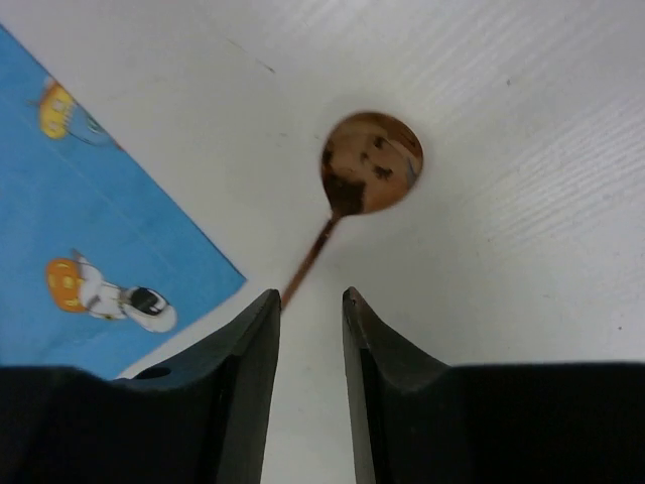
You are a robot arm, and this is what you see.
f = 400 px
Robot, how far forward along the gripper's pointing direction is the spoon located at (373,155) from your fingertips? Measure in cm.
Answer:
6.0 centimetres
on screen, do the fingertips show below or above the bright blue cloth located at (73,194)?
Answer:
below
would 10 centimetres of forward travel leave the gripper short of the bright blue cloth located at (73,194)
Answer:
no
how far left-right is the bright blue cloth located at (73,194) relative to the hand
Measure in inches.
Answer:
5.2 inches left
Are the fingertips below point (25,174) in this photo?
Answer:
yes
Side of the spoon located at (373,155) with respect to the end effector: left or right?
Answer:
right
